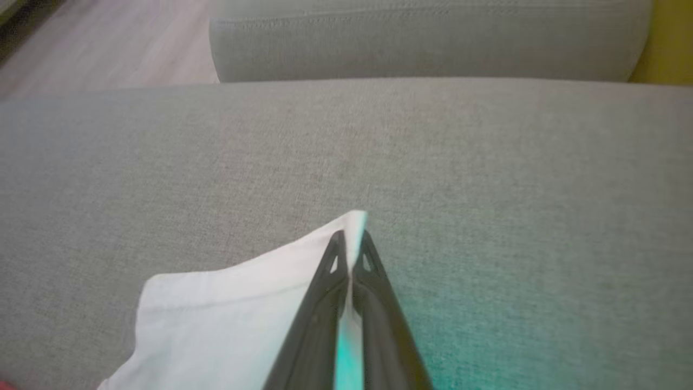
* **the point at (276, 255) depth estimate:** 5.1 in
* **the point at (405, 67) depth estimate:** 13.0 in
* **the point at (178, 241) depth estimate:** 5.8 in
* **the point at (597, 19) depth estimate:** 10.3 in
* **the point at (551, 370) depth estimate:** 3.7 in
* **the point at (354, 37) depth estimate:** 12.7 in
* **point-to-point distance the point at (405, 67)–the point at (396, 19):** 2.1 in
